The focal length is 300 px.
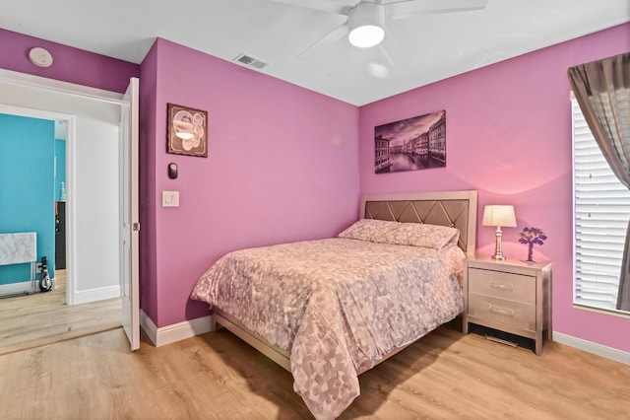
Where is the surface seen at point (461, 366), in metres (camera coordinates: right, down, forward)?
(1.05, 1.12, 2.12)

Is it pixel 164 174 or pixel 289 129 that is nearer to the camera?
pixel 164 174

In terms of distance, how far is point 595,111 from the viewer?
2268 millimetres

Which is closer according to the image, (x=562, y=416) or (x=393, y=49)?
(x=562, y=416)

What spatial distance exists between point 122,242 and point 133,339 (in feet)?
2.92

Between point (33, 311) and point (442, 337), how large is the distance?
421cm

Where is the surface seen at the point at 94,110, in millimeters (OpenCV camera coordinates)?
(-2600, -1164, 3490)

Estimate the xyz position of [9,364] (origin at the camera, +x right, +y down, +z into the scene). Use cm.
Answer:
(-219, 111, 213)

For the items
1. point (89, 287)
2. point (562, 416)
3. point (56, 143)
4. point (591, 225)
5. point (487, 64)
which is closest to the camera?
point (562, 416)

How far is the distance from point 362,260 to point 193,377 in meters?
1.39

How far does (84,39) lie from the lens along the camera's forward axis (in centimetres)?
245

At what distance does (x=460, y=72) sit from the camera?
309cm

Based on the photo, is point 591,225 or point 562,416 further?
point 591,225

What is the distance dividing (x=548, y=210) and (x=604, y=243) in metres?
0.43

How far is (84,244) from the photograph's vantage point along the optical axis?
359 cm

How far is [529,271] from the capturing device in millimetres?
2312

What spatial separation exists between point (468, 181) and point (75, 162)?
4.49 m

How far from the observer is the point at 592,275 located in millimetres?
2381

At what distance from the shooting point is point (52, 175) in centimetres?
415

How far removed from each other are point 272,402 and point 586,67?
10.9 feet

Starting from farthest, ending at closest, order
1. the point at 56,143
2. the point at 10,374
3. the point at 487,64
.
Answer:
the point at 56,143
the point at 487,64
the point at 10,374

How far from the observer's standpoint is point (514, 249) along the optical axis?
109 inches

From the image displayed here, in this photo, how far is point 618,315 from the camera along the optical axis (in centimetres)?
221
